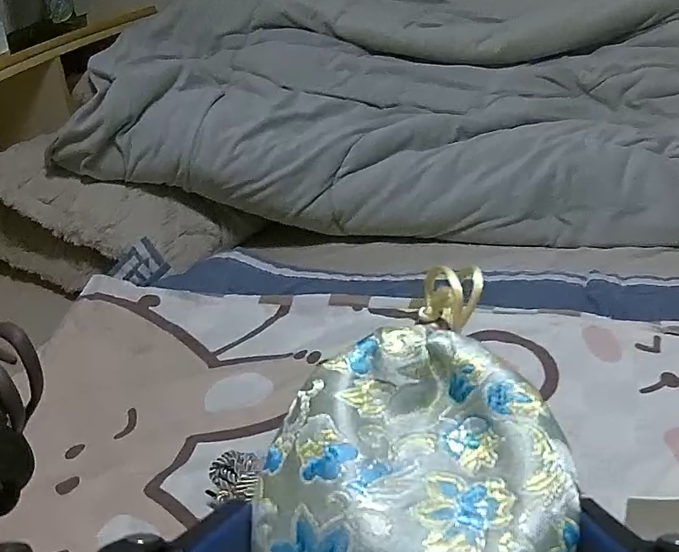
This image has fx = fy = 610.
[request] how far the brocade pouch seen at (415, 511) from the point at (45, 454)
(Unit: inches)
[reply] roughly 19.8 inches
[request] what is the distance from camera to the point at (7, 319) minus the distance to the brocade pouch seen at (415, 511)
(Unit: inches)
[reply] roughly 25.6 inches
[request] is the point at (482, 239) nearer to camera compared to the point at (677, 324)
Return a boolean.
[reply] false
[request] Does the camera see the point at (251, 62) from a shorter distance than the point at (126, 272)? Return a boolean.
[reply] false
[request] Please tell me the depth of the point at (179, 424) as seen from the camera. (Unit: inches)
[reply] roughly 20.1 inches
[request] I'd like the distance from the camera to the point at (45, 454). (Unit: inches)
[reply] roughly 19.9 inches
